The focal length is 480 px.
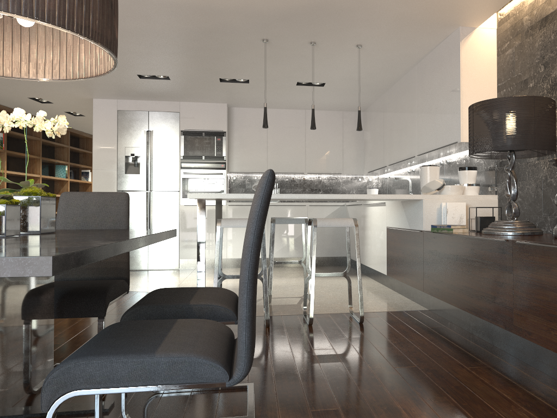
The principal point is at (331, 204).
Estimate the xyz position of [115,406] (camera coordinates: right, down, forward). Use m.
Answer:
(-0.94, 0.88, 2.09)

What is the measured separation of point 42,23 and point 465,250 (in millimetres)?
2770

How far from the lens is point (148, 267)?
7027 mm

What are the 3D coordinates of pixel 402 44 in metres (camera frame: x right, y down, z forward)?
(0.70, -1.57, 4.73)

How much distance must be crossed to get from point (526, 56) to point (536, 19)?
0.92 ft

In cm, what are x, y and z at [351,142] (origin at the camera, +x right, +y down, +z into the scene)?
(34, -100, 783)

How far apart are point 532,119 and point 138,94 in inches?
215

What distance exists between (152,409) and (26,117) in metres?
1.28

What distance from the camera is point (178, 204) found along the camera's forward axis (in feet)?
23.4

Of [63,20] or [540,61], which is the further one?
[540,61]

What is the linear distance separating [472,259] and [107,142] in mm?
5774

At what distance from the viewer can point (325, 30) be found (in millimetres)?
4359

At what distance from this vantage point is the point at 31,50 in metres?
1.70

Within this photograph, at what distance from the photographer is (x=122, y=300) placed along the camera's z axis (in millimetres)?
4599

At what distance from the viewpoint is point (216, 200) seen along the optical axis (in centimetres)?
433

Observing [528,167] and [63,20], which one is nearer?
[63,20]

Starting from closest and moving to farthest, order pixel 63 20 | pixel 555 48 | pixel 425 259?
pixel 63 20 < pixel 555 48 < pixel 425 259

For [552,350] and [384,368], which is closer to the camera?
[552,350]

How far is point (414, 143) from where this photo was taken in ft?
17.8

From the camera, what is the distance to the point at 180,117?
7.15 metres

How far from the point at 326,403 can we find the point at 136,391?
1117mm

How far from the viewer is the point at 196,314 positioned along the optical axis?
189 centimetres

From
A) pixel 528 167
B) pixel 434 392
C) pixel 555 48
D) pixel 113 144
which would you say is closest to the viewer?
pixel 434 392
